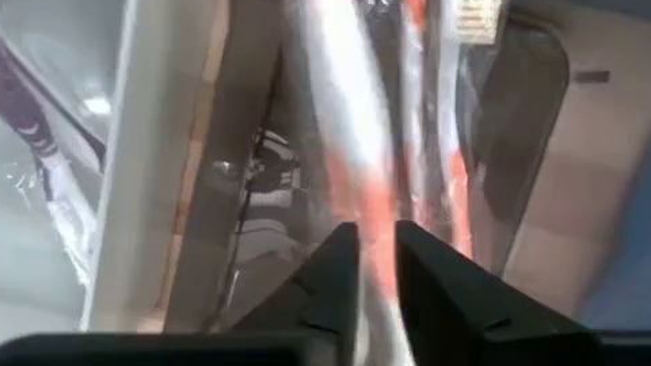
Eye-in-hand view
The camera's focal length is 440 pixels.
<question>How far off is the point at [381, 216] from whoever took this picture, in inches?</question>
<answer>about 5.5 inches</answer>
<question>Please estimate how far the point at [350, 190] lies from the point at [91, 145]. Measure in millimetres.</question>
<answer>about 107 millimetres</answer>
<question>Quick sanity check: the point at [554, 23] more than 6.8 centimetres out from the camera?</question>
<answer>yes</answer>
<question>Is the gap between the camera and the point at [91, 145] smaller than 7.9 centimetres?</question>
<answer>no</answer>
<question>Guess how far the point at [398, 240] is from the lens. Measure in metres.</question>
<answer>about 0.097 metres</answer>
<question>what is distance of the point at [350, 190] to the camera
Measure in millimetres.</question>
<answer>about 136 millimetres</answer>
